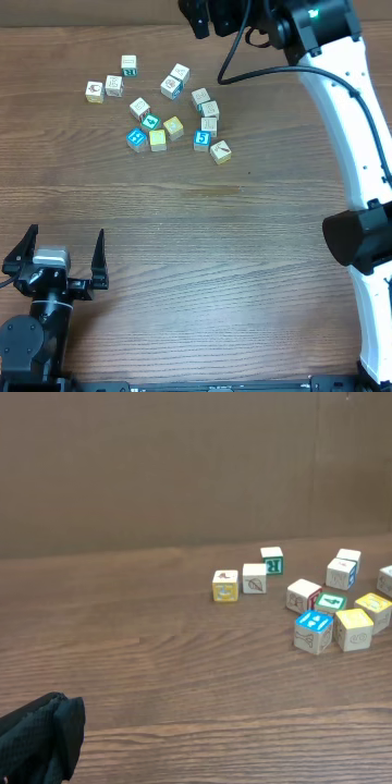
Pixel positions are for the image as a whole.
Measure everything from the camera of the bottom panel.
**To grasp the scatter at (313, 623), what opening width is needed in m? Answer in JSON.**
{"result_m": 0.038}

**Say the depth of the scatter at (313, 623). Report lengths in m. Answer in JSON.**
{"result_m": 0.357}

